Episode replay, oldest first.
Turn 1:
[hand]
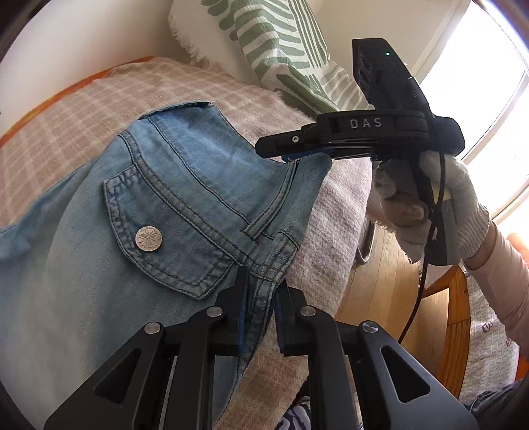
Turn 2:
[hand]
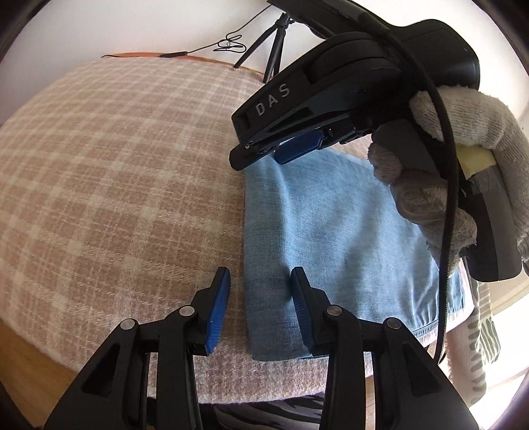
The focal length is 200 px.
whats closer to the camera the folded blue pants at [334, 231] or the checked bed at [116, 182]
checked bed
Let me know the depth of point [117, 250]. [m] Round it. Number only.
0.10
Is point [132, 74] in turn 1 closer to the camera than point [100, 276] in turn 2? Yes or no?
No.
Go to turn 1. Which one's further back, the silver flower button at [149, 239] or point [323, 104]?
point [323, 104]
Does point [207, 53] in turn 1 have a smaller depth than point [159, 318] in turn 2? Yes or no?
No.
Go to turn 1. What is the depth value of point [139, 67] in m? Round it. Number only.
0.30
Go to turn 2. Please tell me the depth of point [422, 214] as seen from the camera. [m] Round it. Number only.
0.08
